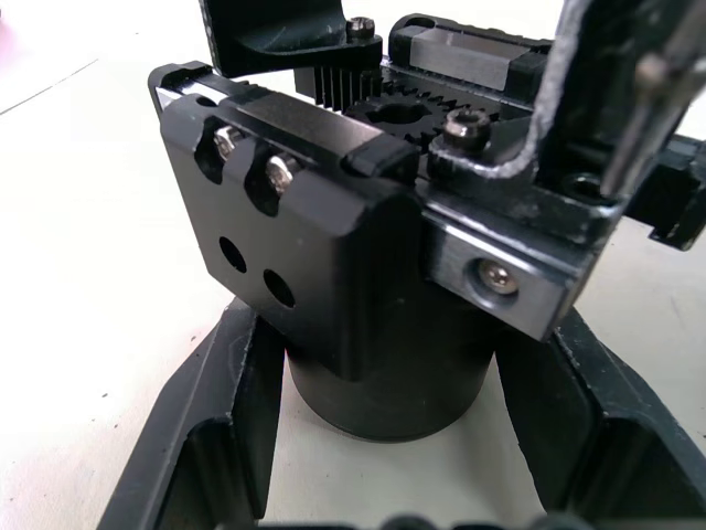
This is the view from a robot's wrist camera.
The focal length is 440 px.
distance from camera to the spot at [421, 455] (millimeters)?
about 88mm
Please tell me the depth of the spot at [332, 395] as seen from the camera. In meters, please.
about 0.077m
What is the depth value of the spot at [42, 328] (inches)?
about 4.5in
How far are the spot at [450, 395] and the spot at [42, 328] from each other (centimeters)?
about 10.6cm
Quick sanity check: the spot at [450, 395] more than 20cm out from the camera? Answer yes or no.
no
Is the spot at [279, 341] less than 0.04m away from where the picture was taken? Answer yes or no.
no
